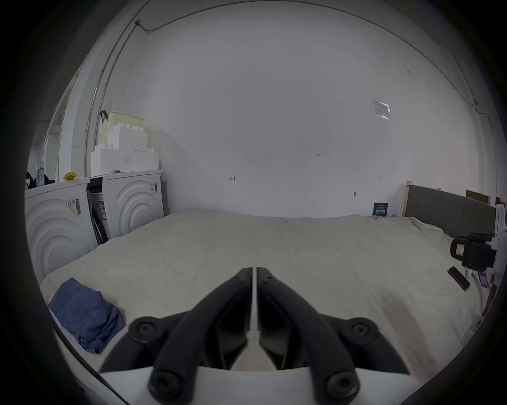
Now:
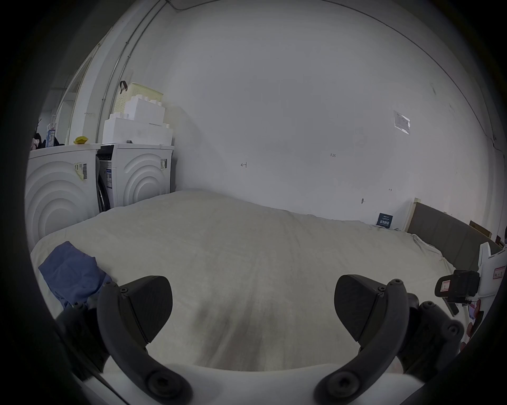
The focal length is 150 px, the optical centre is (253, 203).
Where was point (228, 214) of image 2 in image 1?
[223, 230]
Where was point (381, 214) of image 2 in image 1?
[376, 204]
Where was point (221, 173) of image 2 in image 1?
[212, 190]
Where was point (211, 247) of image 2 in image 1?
[210, 266]
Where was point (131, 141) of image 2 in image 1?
[118, 171]
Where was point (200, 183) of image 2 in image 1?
[192, 203]
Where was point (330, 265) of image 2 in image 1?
[330, 265]
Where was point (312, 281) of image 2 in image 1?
[313, 285]
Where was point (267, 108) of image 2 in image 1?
[247, 119]
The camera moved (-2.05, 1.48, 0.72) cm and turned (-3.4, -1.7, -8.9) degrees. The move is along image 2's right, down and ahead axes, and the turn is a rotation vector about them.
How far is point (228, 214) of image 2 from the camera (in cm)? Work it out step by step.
Match in image 1: (223, 230)
Lens distortion: small
With the camera's turn undone = (223, 230) rotated by (3.4, 1.7, 8.9) degrees = (225, 216)
Shift in x = 225 - 228 = -3 px, too small to triangulate
Depth ≈ 77.1 cm
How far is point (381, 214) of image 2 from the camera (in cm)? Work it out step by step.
Match in image 1: (376, 204)
Lens distortion: too large to triangulate
Depth ≈ 99.2 cm
